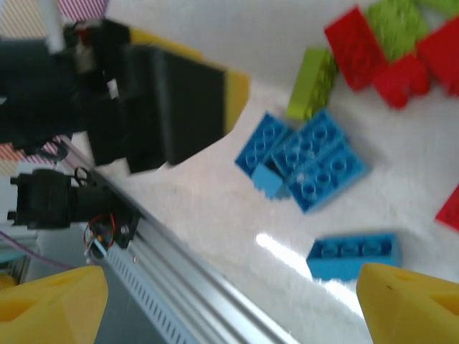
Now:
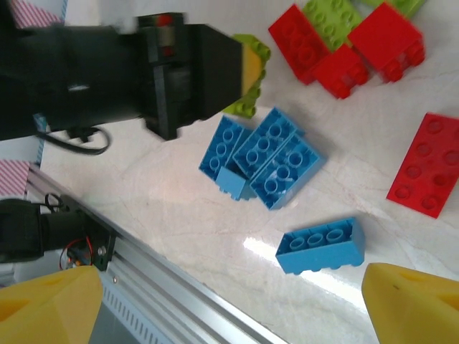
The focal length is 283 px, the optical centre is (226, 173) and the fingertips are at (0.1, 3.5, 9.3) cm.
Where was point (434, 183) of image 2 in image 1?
out of view
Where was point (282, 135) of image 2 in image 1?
[327, 139]
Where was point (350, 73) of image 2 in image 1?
[410, 84]
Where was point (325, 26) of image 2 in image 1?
[386, 33]
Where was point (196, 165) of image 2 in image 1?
[232, 158]
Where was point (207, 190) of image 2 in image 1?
[240, 185]
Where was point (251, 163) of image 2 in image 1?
[290, 163]
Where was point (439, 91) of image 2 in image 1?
out of view
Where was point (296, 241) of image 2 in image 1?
[328, 248]
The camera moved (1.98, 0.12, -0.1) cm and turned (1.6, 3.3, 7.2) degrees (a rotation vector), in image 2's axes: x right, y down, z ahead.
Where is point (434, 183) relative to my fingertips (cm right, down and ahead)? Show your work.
In image 1: out of view, so can't triangulate
Depth ≈ 17.8 cm
Right of the camera ≈ 13.3 cm
Down from the camera ≈ 0.7 cm
Offset = (right, down, depth) - fingertips = (13.3, 0.7, 17.8) - (0.1, 3.5, 9.3) = (13.2, -2.8, 8.5) cm
Between the fingers? no
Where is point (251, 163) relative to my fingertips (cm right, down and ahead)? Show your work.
In image 1: (290, 163)
Lens distortion: small
With the camera's turn undone = (290, 163) rotated by (-1.6, -3.3, -7.2) degrees = (272, 164)
Shift in x = 272 - 251 = 21 px
Pixels from centre = 272 - 226 = 46 px
Depth = (focal length × move right - pixels from centre × move ahead) / shift = (283 × 1.98 - 46 × (-0.1)) / 21 = (560.34 - (-4.6)) / 21 = 564.94 / 21 = 26.9 cm
Right of the camera = (x - centre x) × depth / focal length = (251 - 226) × 26.9 / 283 = 2.4 cm
Down from the camera = (y - centre y) × depth / focal length = (163 - 173) × 26.9 / 283 = -1.0 cm
Offset = (right, down, depth) - fingertips = (2.4, -1.0, 26.9) - (0.1, 3.5, 9.3) = (2.3, -4.5, 17.6) cm
Between the fingers? no
